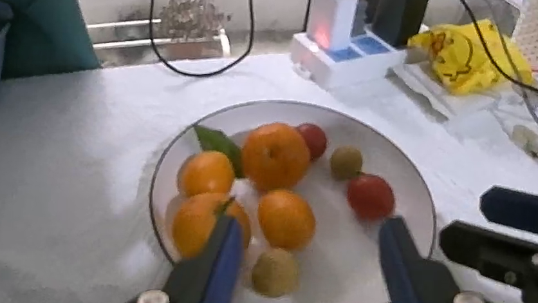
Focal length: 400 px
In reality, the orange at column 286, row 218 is thirty-one millimetres wide.
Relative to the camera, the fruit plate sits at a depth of two hundred nineteen millimetres.
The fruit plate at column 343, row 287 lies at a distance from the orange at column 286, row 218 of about fifty-five millimetres.
